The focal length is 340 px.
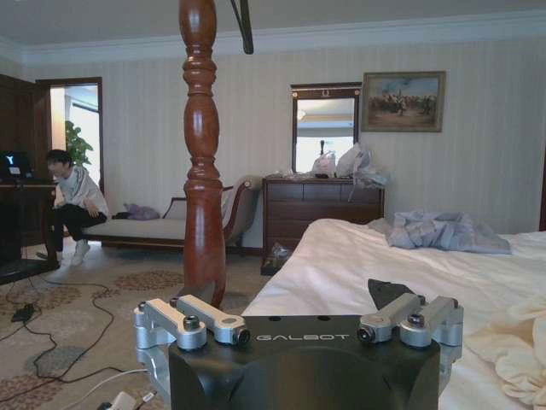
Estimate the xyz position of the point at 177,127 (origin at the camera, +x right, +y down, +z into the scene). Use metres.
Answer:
(-1.159, -0.959, 3.960)

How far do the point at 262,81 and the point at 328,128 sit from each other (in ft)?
3.026

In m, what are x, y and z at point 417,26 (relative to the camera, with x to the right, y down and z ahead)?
(1.461, -1.876, 3.421)

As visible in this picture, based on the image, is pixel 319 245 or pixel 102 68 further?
pixel 102 68

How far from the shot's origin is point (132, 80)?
4024 millimetres

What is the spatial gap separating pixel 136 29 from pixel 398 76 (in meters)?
2.898

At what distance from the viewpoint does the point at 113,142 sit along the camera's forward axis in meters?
4.123

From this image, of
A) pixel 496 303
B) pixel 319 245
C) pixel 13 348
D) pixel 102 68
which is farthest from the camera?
pixel 102 68

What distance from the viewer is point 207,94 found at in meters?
0.741

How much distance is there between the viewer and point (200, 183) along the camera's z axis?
2.459 feet

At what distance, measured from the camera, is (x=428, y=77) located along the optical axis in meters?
3.433

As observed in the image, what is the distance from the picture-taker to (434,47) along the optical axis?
3408 millimetres

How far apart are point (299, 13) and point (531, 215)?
120.76 inches

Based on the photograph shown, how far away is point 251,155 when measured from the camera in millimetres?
3827

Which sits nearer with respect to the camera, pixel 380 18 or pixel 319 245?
pixel 319 245

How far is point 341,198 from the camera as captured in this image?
10.519 feet

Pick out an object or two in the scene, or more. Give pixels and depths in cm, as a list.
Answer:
- wooden post (201, 153): 75.5 cm

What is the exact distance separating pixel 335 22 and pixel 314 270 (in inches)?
135.81
